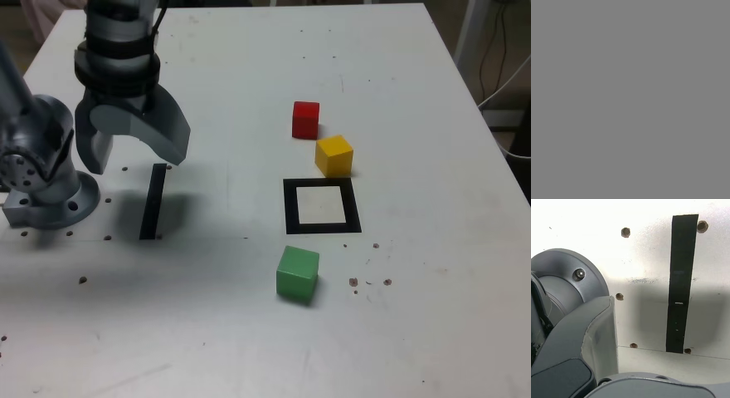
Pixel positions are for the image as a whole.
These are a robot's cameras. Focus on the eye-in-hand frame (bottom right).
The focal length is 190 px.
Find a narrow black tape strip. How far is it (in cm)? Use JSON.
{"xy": [682, 281], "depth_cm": 18.2}
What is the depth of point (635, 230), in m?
0.169
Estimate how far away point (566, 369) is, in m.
0.071
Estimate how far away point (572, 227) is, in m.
0.183
